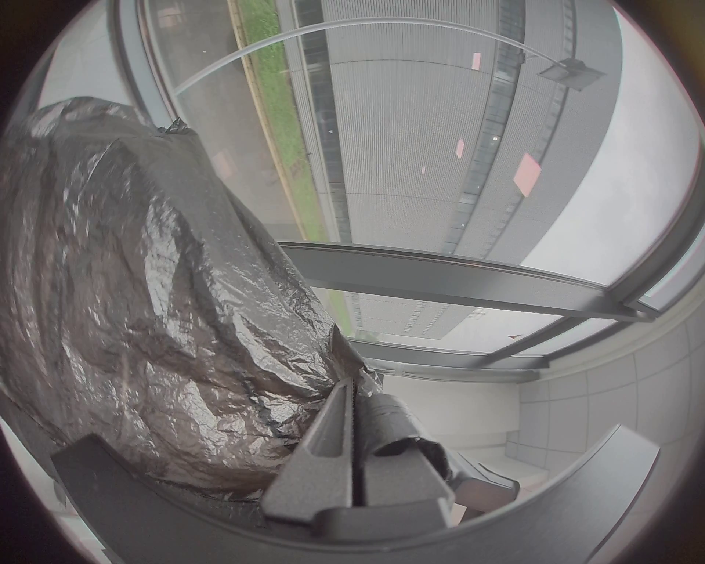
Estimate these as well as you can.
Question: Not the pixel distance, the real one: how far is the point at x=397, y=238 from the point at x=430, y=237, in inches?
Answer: ~4.8 in

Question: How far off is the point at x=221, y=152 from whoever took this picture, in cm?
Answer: ~47.6 cm

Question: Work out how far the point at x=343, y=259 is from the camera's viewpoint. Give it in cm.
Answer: ~73.4 cm

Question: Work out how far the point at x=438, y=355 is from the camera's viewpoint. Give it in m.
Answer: ~1.934 m

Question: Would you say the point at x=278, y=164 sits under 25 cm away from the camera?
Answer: No

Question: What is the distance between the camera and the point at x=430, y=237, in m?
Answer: ~0.662 m

